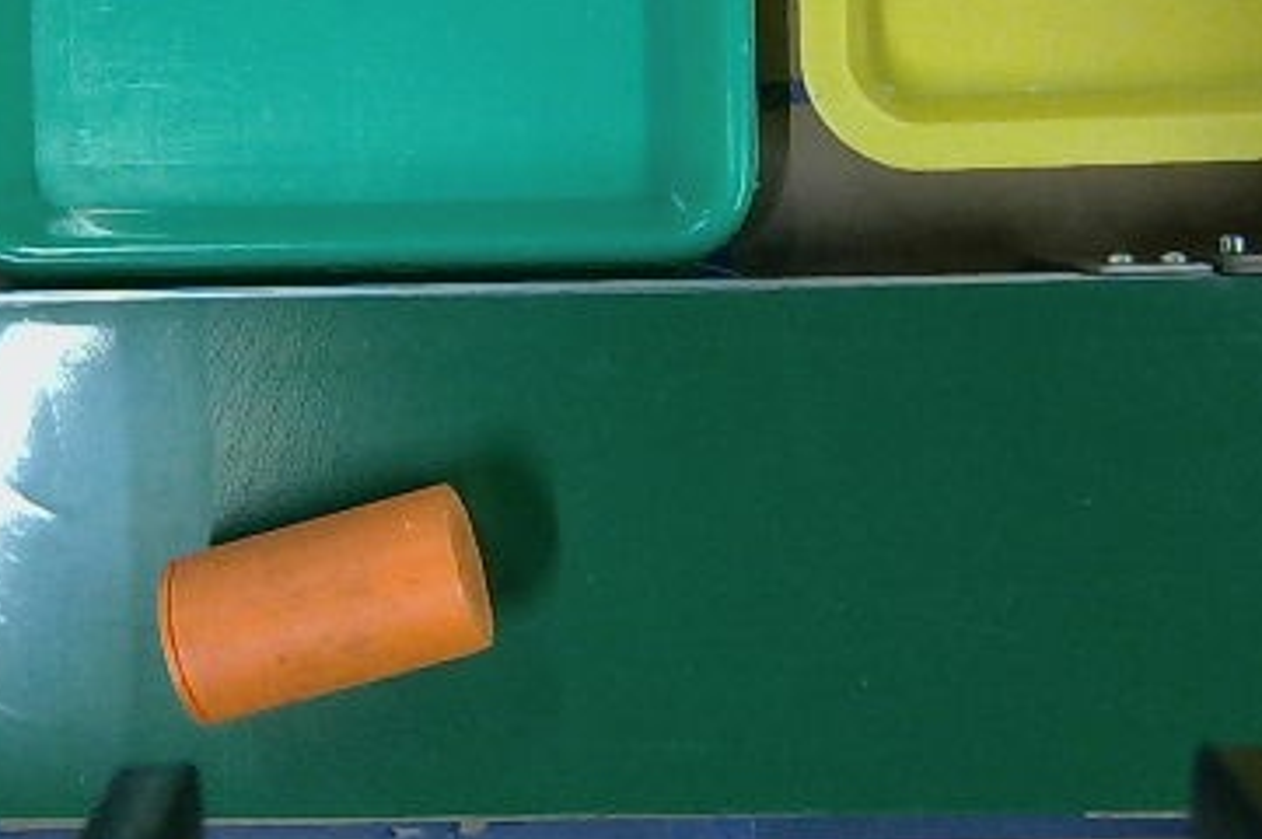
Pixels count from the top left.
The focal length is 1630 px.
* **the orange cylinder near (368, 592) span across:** 45 mm.
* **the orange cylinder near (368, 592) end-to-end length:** 88 mm.
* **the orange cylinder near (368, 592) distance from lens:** 436 mm.
